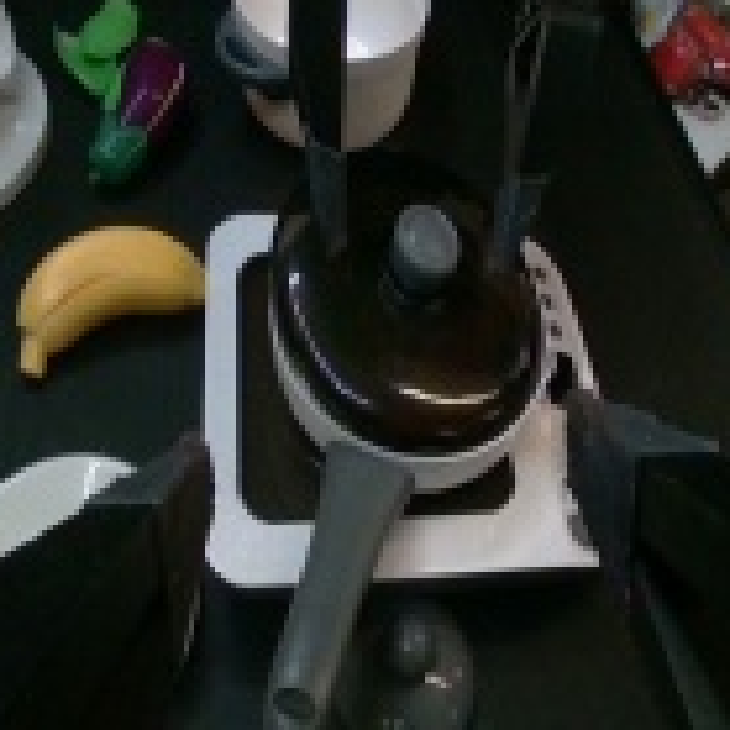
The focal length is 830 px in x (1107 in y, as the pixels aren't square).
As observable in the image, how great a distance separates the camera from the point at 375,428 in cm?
28.0

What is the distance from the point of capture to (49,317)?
1.150 ft

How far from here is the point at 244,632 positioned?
31.1 centimetres

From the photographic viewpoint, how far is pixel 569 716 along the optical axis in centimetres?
30.7

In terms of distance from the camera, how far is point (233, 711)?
11.67 inches

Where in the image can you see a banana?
(112, 296)

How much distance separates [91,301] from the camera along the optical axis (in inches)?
14.03
